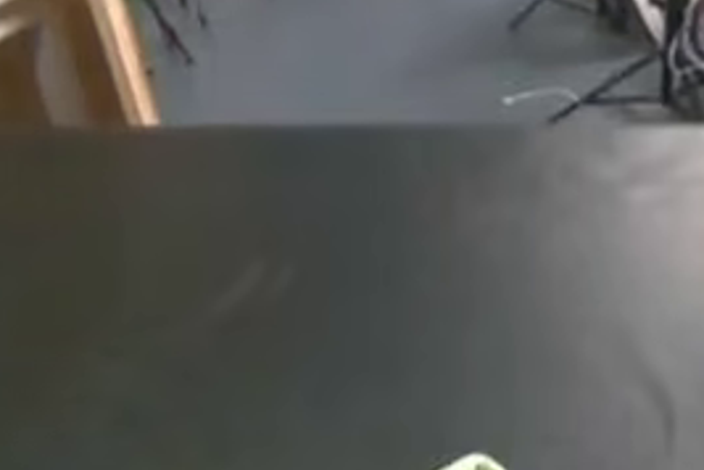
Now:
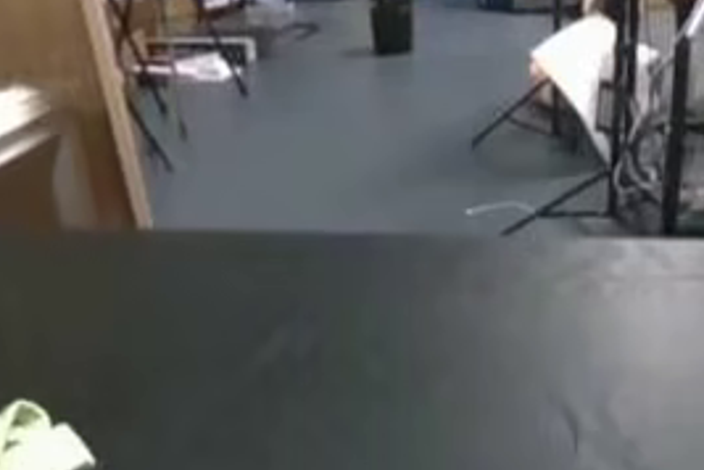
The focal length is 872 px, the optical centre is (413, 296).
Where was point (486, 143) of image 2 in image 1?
[525, 25]
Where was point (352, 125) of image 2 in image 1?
[382, 10]
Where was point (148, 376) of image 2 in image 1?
[73, 331]
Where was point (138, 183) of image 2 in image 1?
[131, 76]
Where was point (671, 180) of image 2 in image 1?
out of view
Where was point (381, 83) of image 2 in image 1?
out of view
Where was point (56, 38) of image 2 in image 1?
out of view
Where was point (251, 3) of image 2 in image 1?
out of view
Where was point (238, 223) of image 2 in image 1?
[262, 118]
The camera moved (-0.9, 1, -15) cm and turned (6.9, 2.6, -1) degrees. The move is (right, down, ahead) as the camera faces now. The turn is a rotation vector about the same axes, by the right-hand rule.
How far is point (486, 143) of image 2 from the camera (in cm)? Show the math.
Match in image 1: (525, 25)
Lens distortion: small
Without the rotation = (525, 25) rotated by (-6.9, -2.6, 1) degrees = (486, 139)
Parallax in y = 139 - 143 = -4 px, too small to triangulate
Depth by eye ~ 353.7 cm
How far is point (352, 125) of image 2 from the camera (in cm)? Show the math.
Match in image 1: (382, 10)
Lens distortion: small
Without the rotation = (382, 10) rotated by (-6.9, -2.6, 1) degrees = (348, 121)
Parallax in x = 348 - 352 = -4 px, too small to triangulate
Depth by eye ~ 390.4 cm
